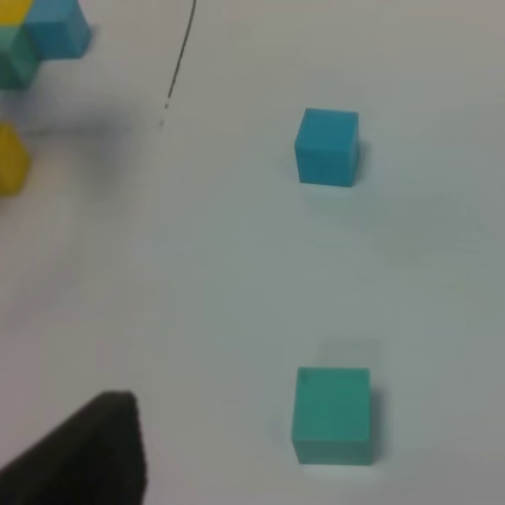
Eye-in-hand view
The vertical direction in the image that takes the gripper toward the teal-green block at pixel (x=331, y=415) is down.
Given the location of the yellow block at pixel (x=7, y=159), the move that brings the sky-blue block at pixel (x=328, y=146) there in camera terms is 220 mm to the left, 7 mm down and 17 mm forward.
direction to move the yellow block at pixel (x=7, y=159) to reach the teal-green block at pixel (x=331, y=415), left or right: right
